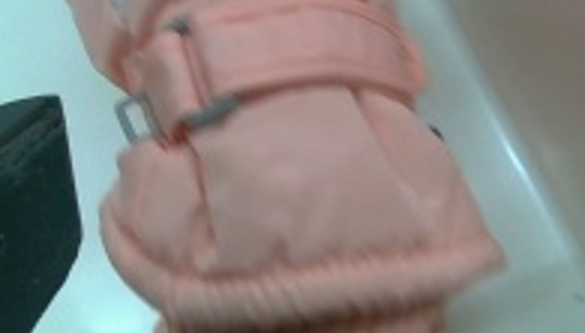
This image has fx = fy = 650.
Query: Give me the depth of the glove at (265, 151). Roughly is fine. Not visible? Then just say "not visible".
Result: ~13 cm
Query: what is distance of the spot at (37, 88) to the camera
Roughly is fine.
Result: ~25 cm
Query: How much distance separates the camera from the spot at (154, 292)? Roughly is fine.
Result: ~13 cm
